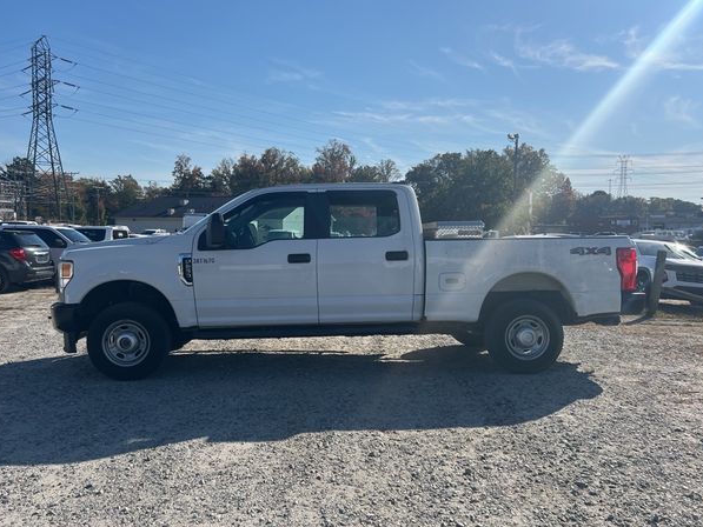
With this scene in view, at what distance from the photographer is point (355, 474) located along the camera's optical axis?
422 cm

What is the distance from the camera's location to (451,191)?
55.9m

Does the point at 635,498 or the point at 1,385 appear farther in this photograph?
the point at 1,385

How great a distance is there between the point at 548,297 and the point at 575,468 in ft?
10.0

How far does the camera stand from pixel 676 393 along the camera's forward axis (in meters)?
6.24

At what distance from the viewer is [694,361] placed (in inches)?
305

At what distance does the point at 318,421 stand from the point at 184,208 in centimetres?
6341

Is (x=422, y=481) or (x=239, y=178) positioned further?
(x=239, y=178)

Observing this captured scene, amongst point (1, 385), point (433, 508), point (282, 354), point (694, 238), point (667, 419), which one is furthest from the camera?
point (694, 238)

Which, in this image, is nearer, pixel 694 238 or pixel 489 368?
pixel 489 368

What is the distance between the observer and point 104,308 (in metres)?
6.78

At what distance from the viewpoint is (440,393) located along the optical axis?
6212 mm

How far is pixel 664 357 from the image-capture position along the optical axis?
26.2 ft

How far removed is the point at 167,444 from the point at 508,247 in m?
4.14

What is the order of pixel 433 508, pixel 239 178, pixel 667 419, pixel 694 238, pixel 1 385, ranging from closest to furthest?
pixel 433 508 < pixel 667 419 < pixel 1 385 < pixel 694 238 < pixel 239 178

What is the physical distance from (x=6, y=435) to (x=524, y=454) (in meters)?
4.20

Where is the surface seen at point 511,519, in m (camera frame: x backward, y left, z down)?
(-3.60, -0.96, 1.53)

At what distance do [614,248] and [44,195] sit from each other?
6969 cm

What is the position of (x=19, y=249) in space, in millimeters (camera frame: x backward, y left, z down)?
(-15229, 8467, -346)

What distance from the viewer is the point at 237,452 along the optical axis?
4.61 metres

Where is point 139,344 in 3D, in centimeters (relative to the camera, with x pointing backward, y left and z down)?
(-664, 235, 89)

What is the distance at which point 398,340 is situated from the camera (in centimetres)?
900

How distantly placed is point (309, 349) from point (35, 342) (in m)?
4.12
